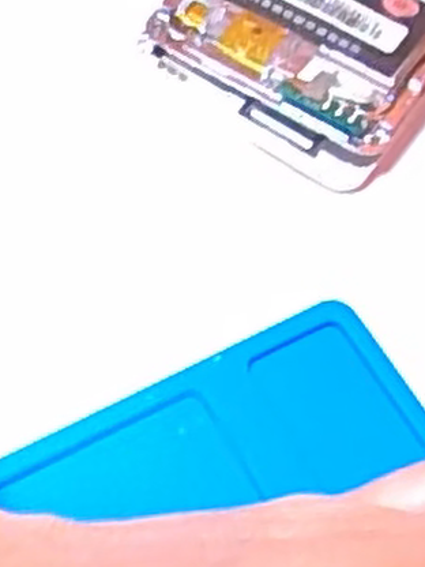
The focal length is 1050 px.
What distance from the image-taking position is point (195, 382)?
0.748ft

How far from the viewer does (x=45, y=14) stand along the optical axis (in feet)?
1.053

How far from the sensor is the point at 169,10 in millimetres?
272

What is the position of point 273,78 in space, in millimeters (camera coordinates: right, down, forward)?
(15, -52, 263)

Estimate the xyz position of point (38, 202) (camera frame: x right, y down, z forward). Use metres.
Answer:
(-0.064, -0.030, 0.379)

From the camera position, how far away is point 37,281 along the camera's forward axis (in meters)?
0.399

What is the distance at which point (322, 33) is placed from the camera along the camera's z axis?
27.1 cm

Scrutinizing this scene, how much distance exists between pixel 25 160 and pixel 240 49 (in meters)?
0.126

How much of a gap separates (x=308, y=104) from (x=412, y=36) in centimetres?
3.9

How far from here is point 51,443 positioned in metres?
0.220

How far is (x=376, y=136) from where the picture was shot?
0.256 metres

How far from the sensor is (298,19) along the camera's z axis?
274 millimetres

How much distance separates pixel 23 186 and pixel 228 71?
13.0 centimetres

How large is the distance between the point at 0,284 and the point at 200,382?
18.1 cm

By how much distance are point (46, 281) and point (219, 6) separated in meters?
0.161

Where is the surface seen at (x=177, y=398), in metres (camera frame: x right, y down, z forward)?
(-0.008, 0.025, 0.227)

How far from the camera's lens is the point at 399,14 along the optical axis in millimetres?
279
